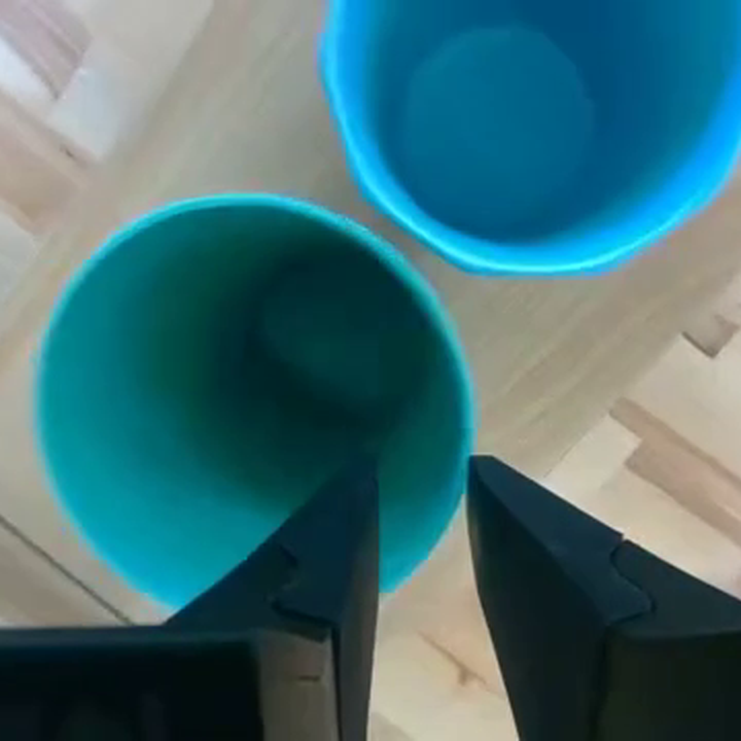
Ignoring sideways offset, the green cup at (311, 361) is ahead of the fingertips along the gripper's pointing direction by 12 centimetres.
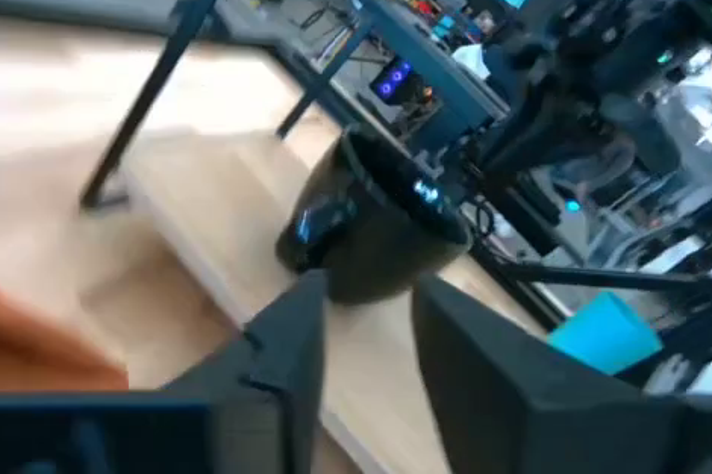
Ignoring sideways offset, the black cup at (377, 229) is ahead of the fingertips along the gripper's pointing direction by 17 centimetres.
